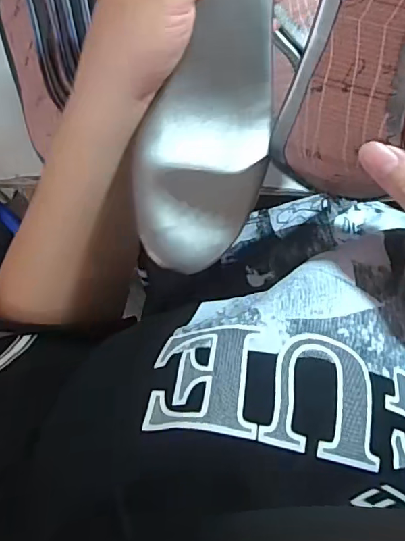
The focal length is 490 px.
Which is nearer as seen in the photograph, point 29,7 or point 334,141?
point 334,141

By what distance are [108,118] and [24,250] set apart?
117 millimetres

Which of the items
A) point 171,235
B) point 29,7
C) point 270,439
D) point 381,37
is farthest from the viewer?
point 29,7

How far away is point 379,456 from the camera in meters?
0.23

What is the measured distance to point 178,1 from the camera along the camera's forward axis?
0.23 meters

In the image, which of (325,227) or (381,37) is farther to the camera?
(325,227)

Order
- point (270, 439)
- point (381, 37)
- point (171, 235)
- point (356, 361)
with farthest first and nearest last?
point (171, 235) > point (356, 361) > point (270, 439) > point (381, 37)

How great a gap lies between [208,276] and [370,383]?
0.671ft

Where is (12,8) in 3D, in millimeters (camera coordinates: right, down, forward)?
(-176, -242, 435)

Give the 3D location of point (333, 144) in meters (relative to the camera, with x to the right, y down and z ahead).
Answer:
(0.065, -0.063, 0.240)

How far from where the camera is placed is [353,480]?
21.8 cm

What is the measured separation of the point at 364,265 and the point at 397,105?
97mm

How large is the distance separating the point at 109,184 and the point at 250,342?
0.430 feet

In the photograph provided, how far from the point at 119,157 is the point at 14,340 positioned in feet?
0.47

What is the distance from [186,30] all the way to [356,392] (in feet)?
0.65

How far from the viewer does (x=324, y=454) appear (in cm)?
22.2

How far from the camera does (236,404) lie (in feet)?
0.73

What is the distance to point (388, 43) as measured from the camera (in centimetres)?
19.3

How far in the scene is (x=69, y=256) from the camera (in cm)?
32.6

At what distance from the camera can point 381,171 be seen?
0.23 metres

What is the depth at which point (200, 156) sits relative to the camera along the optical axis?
27.6 centimetres

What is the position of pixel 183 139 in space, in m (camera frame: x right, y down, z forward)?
(-0.011, -0.075, 0.276)

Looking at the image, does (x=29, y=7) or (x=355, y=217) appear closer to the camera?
(x=355, y=217)
